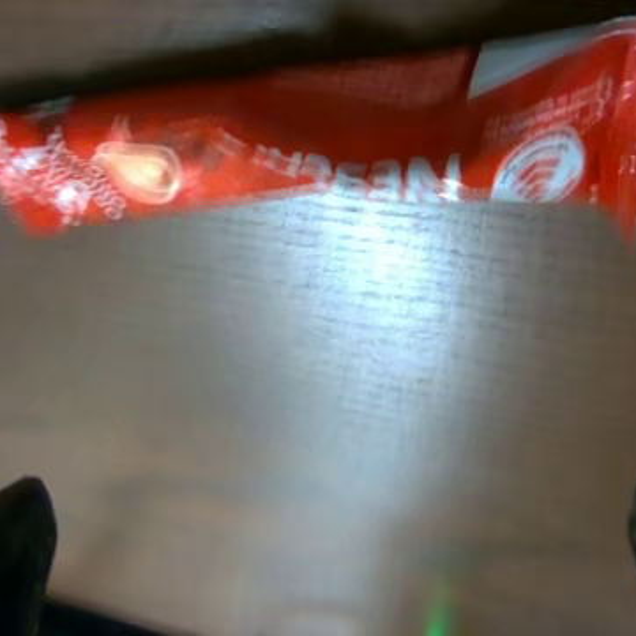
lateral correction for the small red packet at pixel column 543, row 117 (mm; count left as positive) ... -30
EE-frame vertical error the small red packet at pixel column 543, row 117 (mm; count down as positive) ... -63
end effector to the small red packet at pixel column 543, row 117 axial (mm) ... 13
